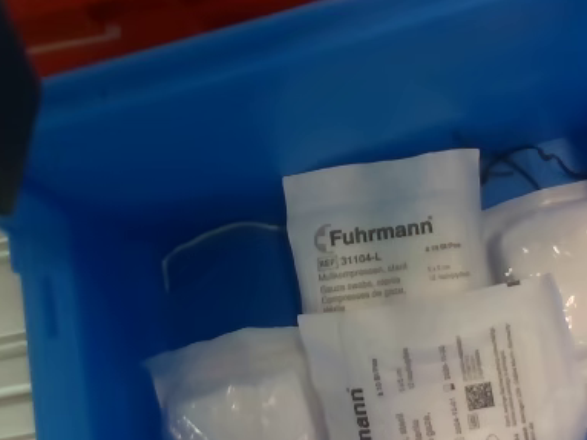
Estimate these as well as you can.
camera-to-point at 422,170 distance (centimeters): 33
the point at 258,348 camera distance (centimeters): 32
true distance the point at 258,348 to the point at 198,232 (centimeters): 7
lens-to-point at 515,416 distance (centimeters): 28
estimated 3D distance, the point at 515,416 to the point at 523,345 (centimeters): 2
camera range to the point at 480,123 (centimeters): 32
